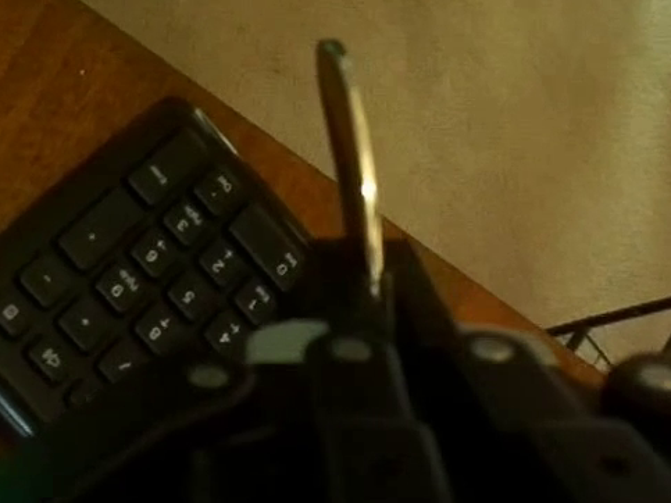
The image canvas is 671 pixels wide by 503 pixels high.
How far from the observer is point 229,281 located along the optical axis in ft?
1.198

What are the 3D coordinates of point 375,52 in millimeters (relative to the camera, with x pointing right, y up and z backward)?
(57, 295, -1523)

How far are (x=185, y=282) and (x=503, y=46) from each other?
1409mm

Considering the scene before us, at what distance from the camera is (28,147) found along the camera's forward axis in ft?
1.159

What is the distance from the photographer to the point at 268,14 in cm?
142.8

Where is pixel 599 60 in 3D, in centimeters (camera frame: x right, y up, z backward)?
(43.8, 32.6, -180.6)

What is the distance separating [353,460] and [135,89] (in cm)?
30.7

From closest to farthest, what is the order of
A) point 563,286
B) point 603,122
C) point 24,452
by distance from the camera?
point 24,452 < point 563,286 < point 603,122

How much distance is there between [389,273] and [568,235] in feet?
5.025

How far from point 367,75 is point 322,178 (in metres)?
1.102

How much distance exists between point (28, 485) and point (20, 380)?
0.221 meters

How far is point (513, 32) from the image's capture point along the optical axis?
1704mm

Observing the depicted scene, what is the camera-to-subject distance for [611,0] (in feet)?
6.114

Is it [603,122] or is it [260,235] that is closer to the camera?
[260,235]

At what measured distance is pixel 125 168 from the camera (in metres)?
0.356

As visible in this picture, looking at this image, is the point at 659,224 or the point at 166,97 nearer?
the point at 166,97

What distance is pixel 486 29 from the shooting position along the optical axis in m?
1.669

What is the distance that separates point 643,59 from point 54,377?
1.717 meters

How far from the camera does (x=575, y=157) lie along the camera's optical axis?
1.705 meters

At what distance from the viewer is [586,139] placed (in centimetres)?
173.4

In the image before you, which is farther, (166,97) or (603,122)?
(603,122)

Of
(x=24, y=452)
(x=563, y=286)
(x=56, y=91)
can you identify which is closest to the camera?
(x=24, y=452)

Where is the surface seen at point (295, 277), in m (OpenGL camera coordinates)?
(-0.016, -0.010, -0.384)
